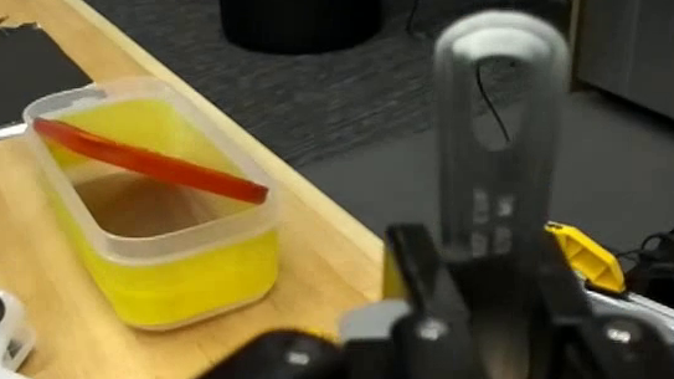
Camera-wise, the spot at pixel x=385, y=349 or the spot at pixel x=123, y=19, which is closer?
Options: the spot at pixel x=123, y=19 | the spot at pixel x=385, y=349
the spot at pixel x=385, y=349

For the spot at pixel x=310, y=267 and the spot at pixel x=566, y=195, whose distance to the camera is larger?
Options: the spot at pixel x=310, y=267 | the spot at pixel x=566, y=195
the spot at pixel x=566, y=195

Tell me if the spot at pixel x=663, y=129 is farther away than the spot at pixel x=114, y=327.
Options: Yes | No
Yes

